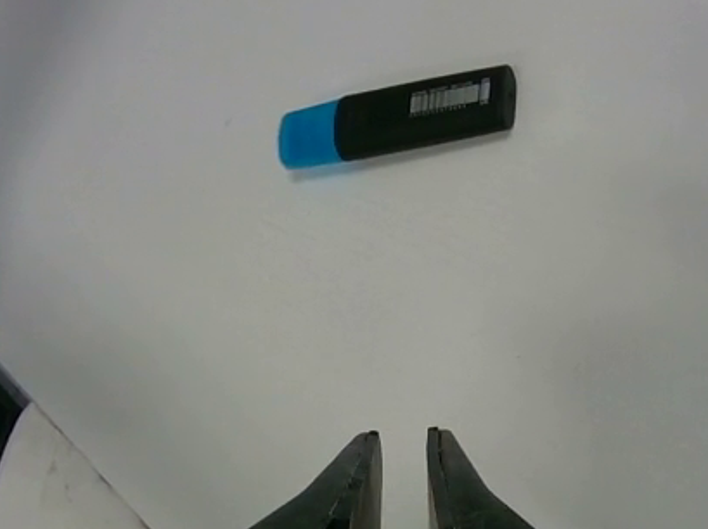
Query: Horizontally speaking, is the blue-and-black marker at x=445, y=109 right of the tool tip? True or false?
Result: True
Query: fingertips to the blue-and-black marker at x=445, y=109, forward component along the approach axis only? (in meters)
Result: 0.151m
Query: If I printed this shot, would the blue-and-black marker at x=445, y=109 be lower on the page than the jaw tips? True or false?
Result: False
